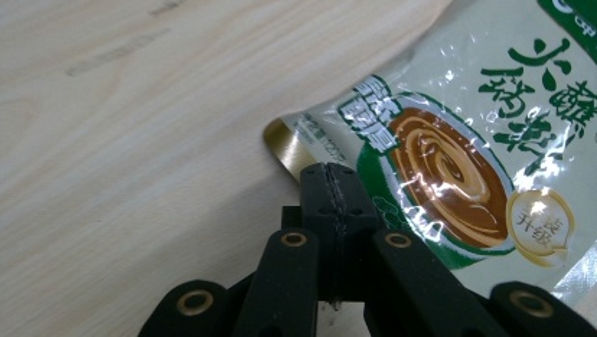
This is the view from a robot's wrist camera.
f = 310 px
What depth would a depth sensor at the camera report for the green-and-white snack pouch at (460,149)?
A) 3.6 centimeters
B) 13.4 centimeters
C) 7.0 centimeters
B)
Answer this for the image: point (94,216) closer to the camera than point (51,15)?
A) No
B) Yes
B)
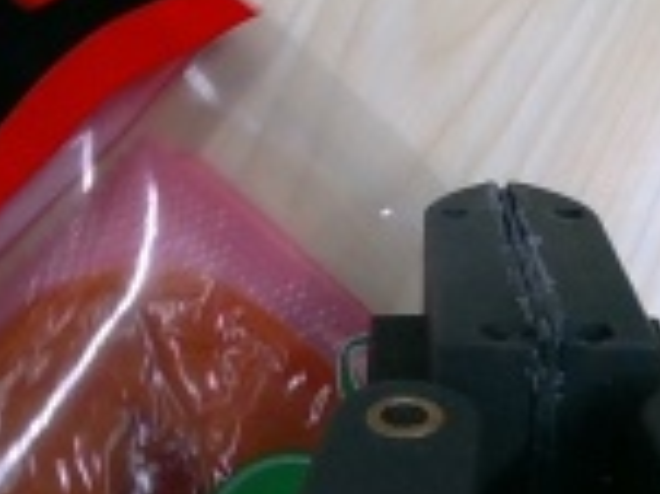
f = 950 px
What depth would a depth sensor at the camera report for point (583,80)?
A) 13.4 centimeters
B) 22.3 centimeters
A)
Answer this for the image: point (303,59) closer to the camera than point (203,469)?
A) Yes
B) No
B)
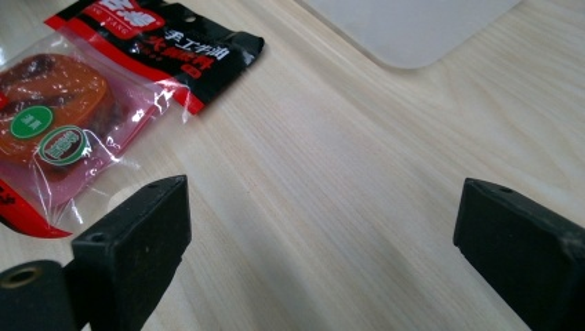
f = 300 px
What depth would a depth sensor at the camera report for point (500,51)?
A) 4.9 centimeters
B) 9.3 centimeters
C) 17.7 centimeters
C)
